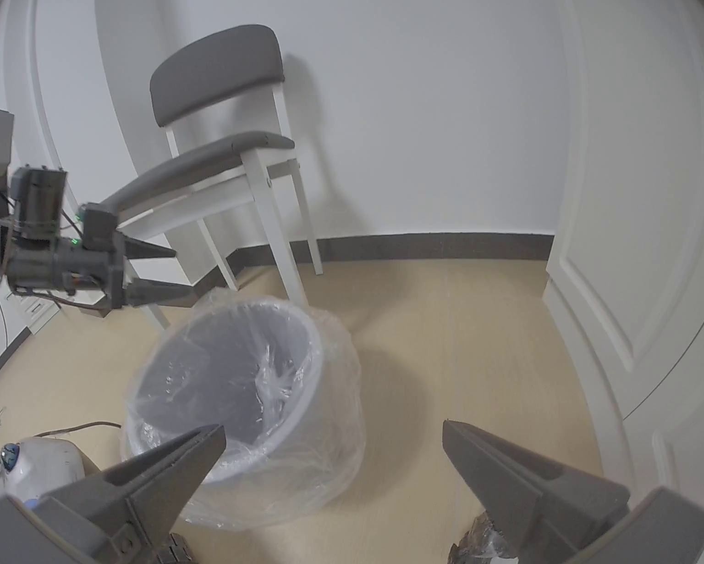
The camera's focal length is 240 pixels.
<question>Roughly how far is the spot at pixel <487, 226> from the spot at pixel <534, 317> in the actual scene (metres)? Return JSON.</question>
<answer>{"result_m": 0.323}</answer>
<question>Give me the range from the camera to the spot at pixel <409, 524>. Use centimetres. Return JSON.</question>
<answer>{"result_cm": 22.2}</answer>
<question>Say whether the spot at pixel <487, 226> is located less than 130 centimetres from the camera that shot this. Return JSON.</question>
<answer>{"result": true}</answer>
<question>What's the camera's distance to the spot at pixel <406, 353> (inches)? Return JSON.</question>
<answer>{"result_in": 19.2}</answer>
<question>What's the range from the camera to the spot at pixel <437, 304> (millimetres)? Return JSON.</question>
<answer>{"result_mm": 609}</answer>
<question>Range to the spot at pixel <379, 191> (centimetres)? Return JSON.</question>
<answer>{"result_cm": 72.1}</answer>
